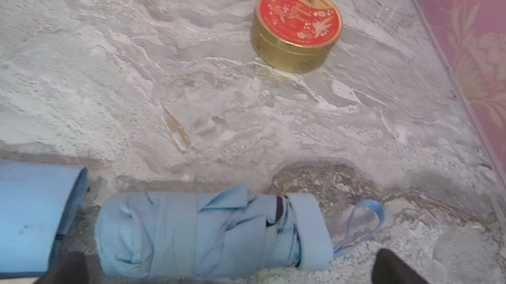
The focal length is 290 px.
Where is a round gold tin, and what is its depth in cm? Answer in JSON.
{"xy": [296, 28], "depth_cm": 31.1}
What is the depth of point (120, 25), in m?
0.339
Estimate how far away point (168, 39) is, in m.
0.336
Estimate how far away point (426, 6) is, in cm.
48.7
